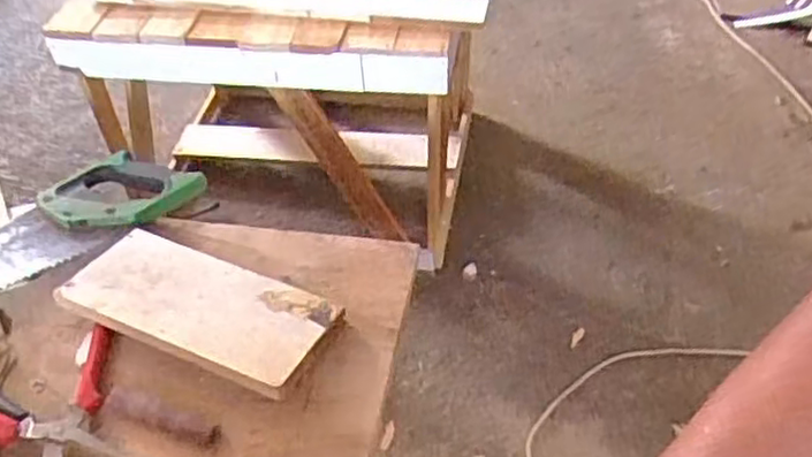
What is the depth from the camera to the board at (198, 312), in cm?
71.3
